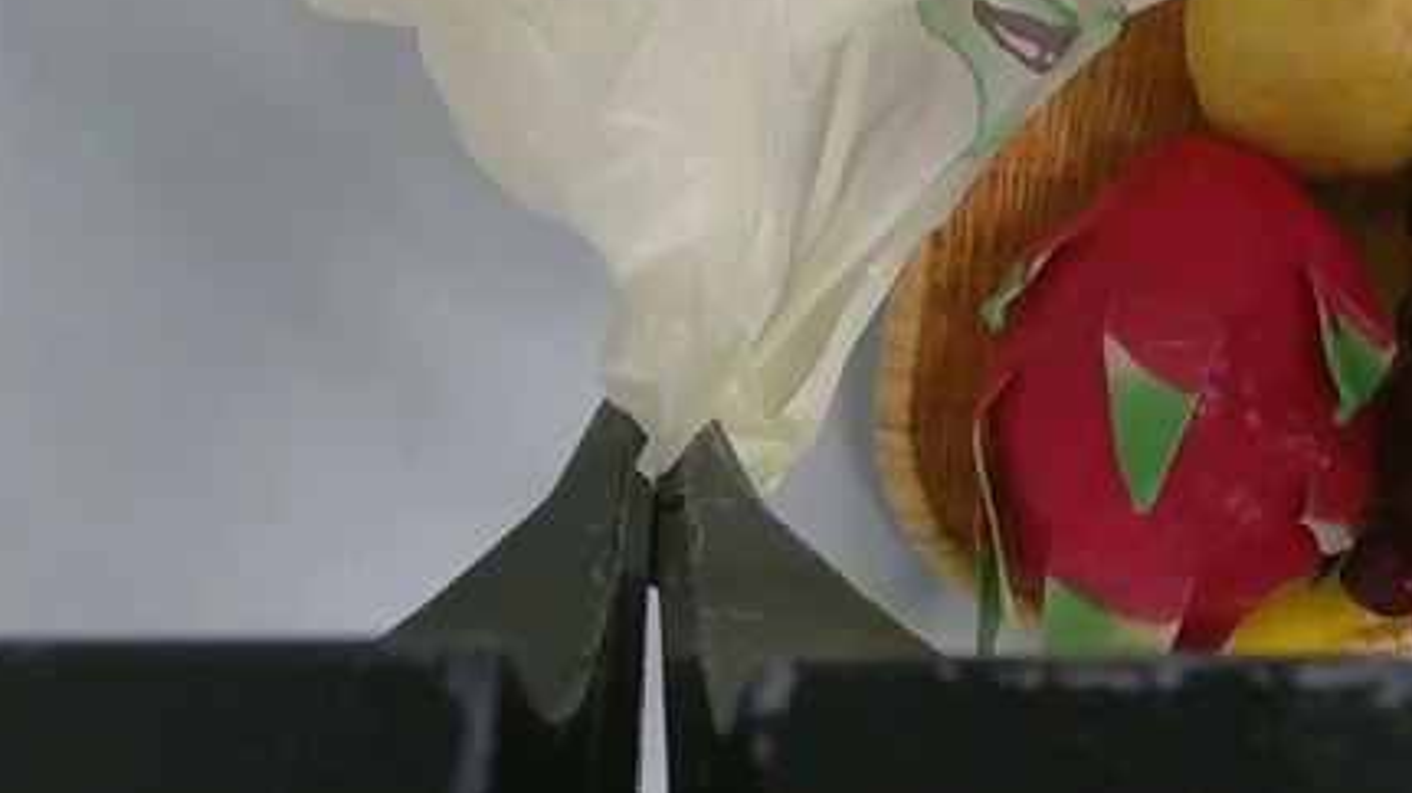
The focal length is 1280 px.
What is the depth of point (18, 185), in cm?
33.6
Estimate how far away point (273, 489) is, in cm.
34.3
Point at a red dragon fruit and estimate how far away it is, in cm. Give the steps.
Pixel: (1194, 352)
Endpoints: (981, 393), (1371, 393)
Size in the image = 1371 − 981 = 390 px
True size ≈ 8.4 cm
Depth = focal length × true size ÷ size in the image = 1280 × 8.4 ÷ 390 = 27.6 cm
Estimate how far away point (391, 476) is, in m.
0.35
